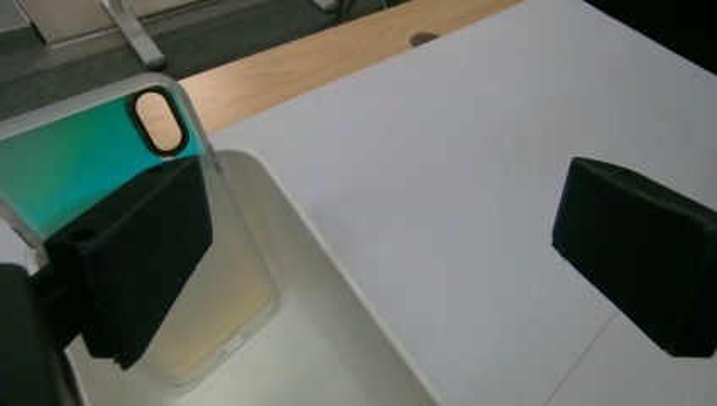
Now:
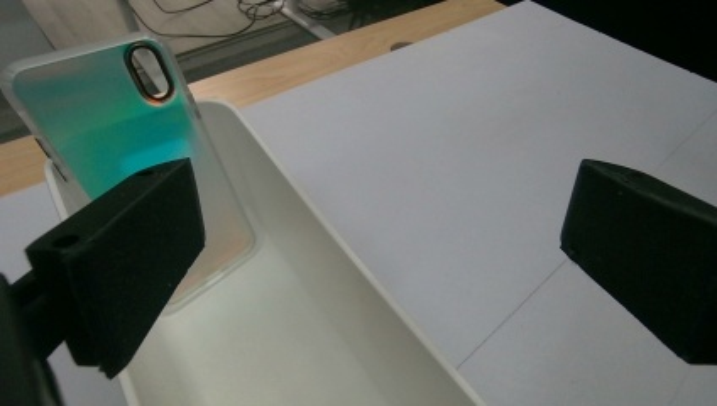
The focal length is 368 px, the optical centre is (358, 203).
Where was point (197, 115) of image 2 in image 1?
[217, 169]
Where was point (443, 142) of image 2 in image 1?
[478, 166]
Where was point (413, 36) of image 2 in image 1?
[435, 25]
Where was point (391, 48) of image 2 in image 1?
[412, 41]
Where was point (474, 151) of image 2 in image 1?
[511, 177]
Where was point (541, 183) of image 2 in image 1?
hidden
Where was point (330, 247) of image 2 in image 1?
[397, 366]
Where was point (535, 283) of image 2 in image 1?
[585, 344]
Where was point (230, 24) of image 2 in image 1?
out of view
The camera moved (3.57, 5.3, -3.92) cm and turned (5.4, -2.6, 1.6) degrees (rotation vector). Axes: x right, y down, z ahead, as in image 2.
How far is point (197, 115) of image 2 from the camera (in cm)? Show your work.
In image 1: (217, 169)
Lens distortion: small
Without the rotation = (217, 169) rotated by (-5.4, 2.6, -1.6) degrees = (236, 208)
Shift in y = 208 - 115 = 93 px
Pixels from centre = 208 - 203 = 5 px
Depth = (focal length × move down - pixels from centre × move ahead) / shift = (368 × 5.3 - 5 × (-3.92)) / 93 = (1950.4 - (-19.6)) / 93 = 1970 / 93 = 21.2 cm
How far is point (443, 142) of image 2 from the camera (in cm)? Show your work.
In image 1: (478, 166)
Lens distortion: small
Without the rotation = (478, 166) rotated by (-5.4, 2.6, -1.6) degrees = (495, 197)
Shift in y = 197 - 142 = 55 px
Pixels from centre = 197 - 203 = -6 px
Depth = (focal length × move down - pixels from centre × move ahead) / shift = (368 × 5.3 - (-6) × (-3.92)) / 55 = (1950.4 - 23.52) / 55 = 1926.88 / 55 = 35.0 cm
